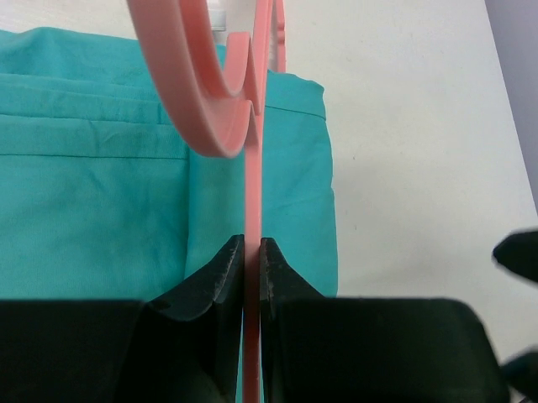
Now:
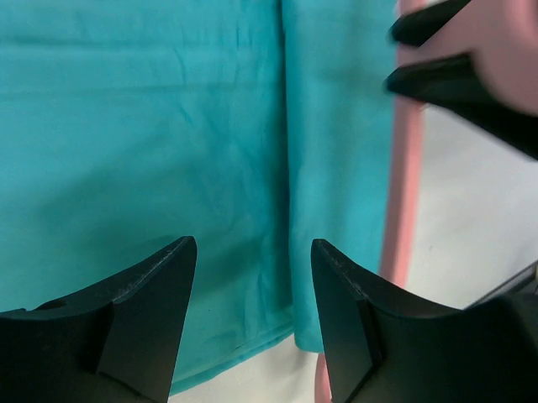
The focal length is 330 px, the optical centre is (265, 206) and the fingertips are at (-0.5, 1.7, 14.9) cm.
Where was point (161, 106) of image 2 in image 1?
[70, 171]
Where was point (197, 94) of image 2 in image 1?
[112, 165]
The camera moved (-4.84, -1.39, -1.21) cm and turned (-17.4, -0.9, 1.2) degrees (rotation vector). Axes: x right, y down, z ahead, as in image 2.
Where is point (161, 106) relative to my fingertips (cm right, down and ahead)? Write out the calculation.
Same point in image 1: (70, 171)
Lens distortion: small
Without the rotation = (70, 171) rotated by (17.4, 0.9, -1.2) degrees = (60, 68)
Parallax in x = 60 - 161 = -101 px
Pixels from centre = 60 - 265 = -205 px
Depth = (focal length * move right - pixels from centre * move ahead) / parallax = (330 * (-4.84) - (-205) * (-1.21)) / (-101) = (-1597.2 - 248.05) / (-101) = -1845.25 / (-101) = 18.3 cm
Right of the camera = (x - centre x) * depth / focal length = (161 - 265) * 18.3 / 330 = -5.8 cm
Down from the camera = (y - centre y) * depth / focal length = (106 - 206) * 18.3 / 330 = -5.5 cm
From the fingertips = (right, down, depth) - fingertips = (-5.8, -5.5, 18.3) - (-0.5, 1.7, 14.9) = (-5.3, -7.2, 3.4) cm
Between the fingers? no
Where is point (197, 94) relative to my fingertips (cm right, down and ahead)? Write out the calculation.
Same point in image 1: (112, 165)
Lens distortion: small
Without the rotation = (112, 165) rotated by (17.4, 0.9, -1.2) degrees = (103, 60)
Parallax in x = 103 - 197 = -94 px
Pixels from centre = 103 - 265 = -162 px
Depth = (focal length * move right - pixels from centre * move ahead) / parallax = (330 * (-4.84) - (-162) * (-1.21)) / (-94) = (-1597.2 - 196.02) / (-94) = -1793.22 / (-94) = 19.1 cm
Right of the camera = (x - centre x) * depth / focal length = (197 - 265) * 19.1 / 330 = -3.9 cm
Down from the camera = (y - centre y) * depth / focal length = (94 - 206) * 19.1 / 330 = -6.5 cm
From the fingertips = (right, down, depth) - fingertips = (-3.9, -6.5, 19.1) - (-0.5, 1.7, 14.9) = (-3.4, -8.2, 4.2) cm
Between the fingers? no
